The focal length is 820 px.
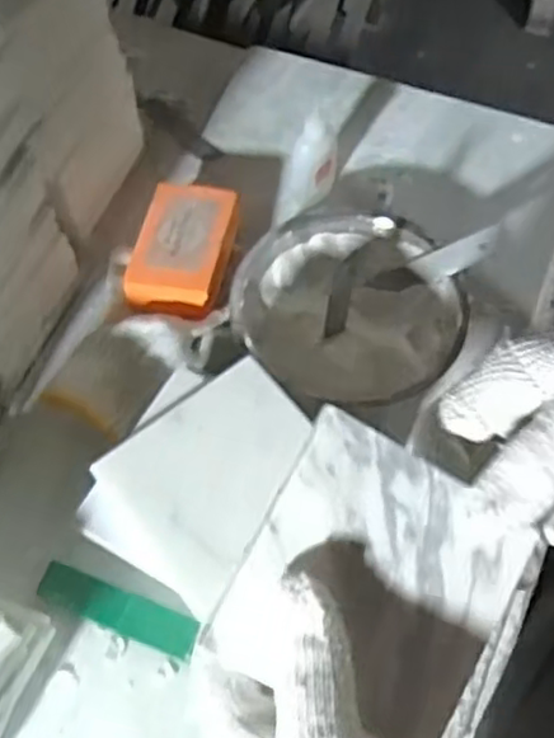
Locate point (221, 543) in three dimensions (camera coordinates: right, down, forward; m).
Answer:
(-0.026, 0.082, 0.381)

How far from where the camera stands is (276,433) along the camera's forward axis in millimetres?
414

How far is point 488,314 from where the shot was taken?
56.3cm

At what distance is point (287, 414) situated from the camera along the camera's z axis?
41.6 centimetres

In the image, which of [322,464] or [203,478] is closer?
[322,464]

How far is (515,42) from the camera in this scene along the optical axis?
184.0 centimetres

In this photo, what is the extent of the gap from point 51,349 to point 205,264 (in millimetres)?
121

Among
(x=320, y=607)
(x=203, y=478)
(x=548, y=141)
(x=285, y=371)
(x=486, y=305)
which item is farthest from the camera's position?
(x=548, y=141)

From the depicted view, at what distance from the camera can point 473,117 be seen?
0.650 m

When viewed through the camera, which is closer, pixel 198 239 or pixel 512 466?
pixel 512 466

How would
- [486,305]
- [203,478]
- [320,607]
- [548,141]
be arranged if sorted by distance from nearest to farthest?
1. [320,607]
2. [203,478]
3. [486,305]
4. [548,141]

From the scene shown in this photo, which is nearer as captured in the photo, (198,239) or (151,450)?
(151,450)

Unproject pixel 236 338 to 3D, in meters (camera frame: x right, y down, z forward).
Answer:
(-0.026, -0.019, 0.522)

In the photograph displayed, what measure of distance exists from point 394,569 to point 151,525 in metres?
0.129

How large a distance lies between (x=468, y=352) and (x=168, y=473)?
238mm

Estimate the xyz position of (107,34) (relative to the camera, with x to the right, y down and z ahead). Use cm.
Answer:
(-10.6, -20.9, 51.0)

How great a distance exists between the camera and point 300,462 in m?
0.303

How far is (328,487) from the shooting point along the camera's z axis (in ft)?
0.992

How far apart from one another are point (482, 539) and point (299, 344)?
9.13 inches

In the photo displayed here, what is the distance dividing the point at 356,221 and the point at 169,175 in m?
0.162

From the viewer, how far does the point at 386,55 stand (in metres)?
1.914

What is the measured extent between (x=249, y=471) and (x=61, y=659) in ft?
0.550

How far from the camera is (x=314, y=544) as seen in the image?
0.301 metres
